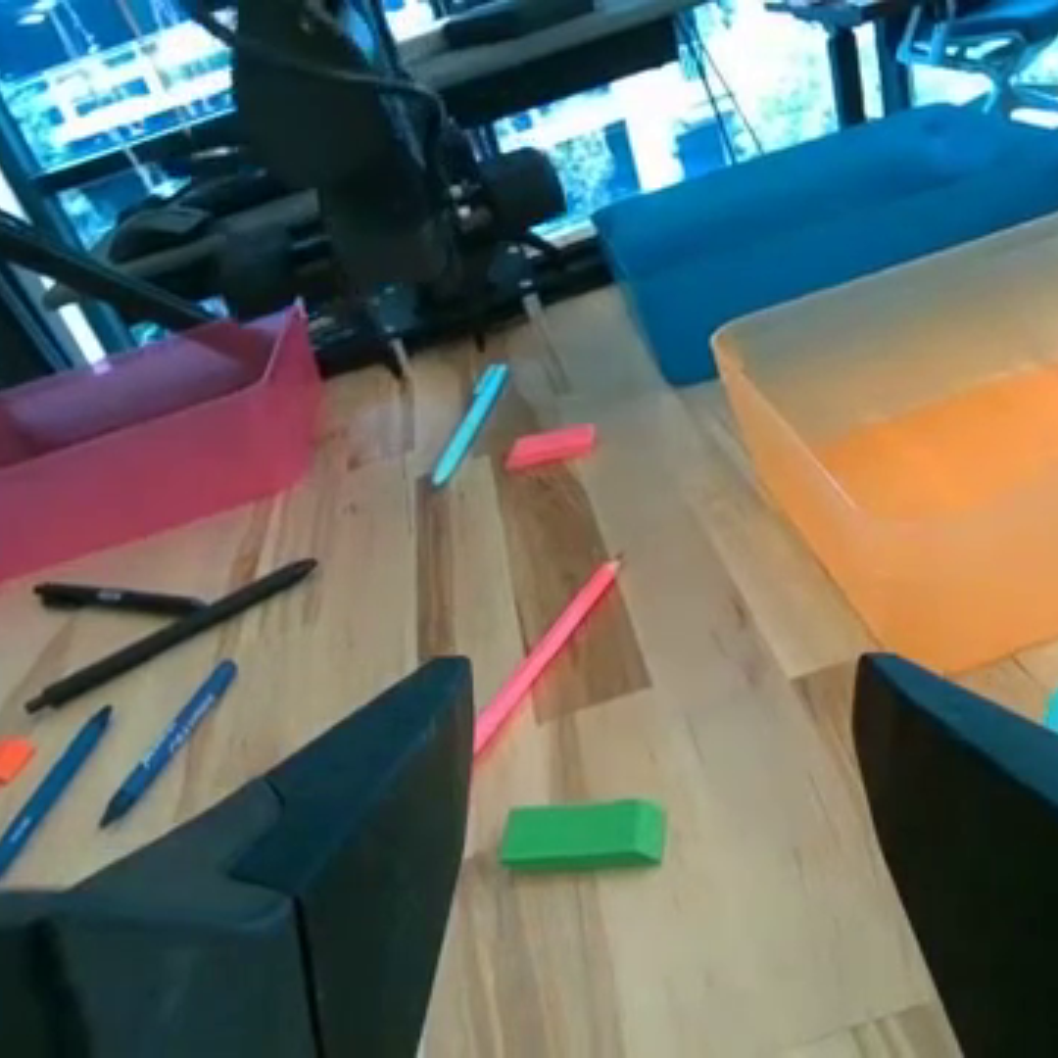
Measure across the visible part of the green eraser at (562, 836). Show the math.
Physical span: about 5.1 cm
Endpoints: (502, 841), (667, 830)
Span in pixels = sqrt((667 - 502)^2 + (841 - 830)^2) = 165 px
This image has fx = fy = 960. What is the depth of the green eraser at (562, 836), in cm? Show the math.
Distance = focal length * physical span / span in pixels = 960 * 5.1 / 165 = 29.7 cm
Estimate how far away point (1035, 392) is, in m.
0.438
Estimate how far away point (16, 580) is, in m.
0.570
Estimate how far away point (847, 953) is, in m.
0.241
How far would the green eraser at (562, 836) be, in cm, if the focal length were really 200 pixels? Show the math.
Distance = focal length * physical span / span in pixels = 200 * 5.1 / 165 = 6.2 cm
